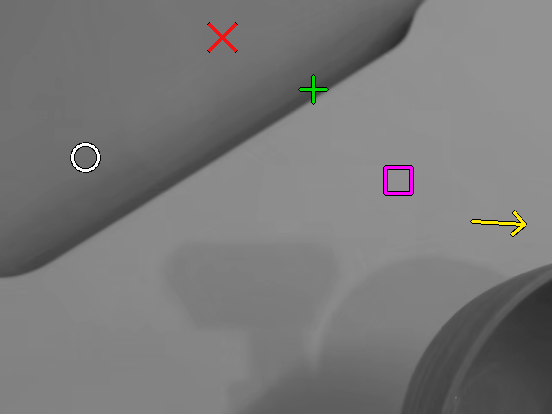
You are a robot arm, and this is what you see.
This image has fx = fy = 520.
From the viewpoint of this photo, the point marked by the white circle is 337 millimeters away.
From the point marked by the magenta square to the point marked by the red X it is 148 millimeters.
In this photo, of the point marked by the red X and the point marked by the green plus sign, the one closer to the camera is the point marked by the red X.
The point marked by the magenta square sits 354 millimeters from the camera.
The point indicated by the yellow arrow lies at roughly 333 millimeters from the camera.
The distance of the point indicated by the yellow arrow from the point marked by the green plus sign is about 202 millimeters.
